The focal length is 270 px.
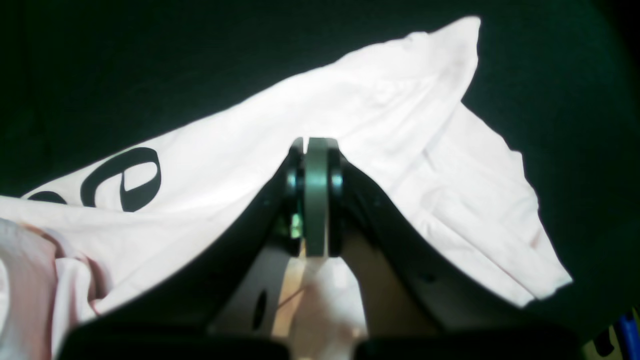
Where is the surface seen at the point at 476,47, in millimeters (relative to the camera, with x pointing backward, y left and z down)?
(-182, -104, -89)

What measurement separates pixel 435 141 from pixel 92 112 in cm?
23.3

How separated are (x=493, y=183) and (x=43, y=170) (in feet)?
0.983

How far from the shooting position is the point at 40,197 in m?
0.182

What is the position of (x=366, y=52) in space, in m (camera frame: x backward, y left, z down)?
(-0.182, -0.030, -0.085)

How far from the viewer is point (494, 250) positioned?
0.166 metres

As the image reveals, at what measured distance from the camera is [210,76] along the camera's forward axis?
190 millimetres

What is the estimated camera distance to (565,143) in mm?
183

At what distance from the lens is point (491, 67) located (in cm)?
18.9

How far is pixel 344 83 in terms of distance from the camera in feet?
0.589

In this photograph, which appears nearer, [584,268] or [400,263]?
[400,263]

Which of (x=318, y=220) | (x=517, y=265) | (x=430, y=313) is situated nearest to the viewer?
(x=430, y=313)

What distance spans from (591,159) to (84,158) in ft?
1.120

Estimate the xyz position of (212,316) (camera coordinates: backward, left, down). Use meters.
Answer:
(-0.047, 0.019, 0.023)

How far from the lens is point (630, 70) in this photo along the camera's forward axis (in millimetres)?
189

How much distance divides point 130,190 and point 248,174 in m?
0.079

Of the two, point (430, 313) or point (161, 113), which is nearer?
point (430, 313)

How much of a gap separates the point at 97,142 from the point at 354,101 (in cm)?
17.6

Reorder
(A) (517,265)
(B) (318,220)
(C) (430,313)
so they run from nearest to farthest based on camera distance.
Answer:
(C) (430,313)
(B) (318,220)
(A) (517,265)

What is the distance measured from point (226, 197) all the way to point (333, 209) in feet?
0.343

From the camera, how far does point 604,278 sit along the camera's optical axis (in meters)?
0.174

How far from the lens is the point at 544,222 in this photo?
0.176m

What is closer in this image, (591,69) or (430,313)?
(430,313)
